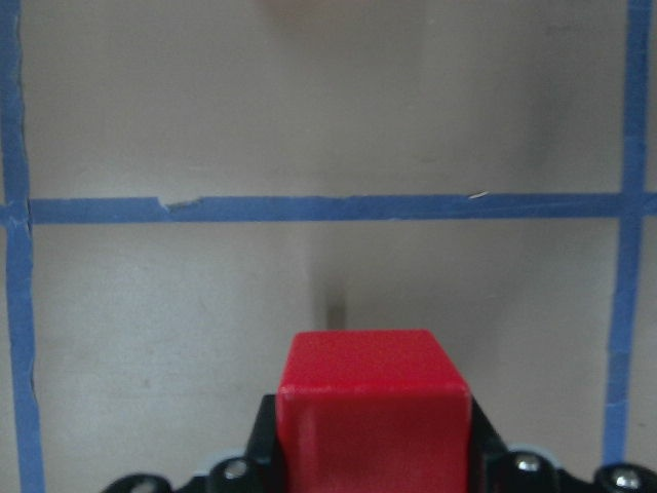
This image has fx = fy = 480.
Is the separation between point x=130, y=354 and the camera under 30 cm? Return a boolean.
True
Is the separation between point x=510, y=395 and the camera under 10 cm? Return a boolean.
False
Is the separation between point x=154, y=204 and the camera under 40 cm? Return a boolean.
True
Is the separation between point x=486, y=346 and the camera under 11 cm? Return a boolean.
False
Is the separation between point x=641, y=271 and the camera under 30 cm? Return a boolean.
True
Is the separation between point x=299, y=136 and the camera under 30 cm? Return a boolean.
True
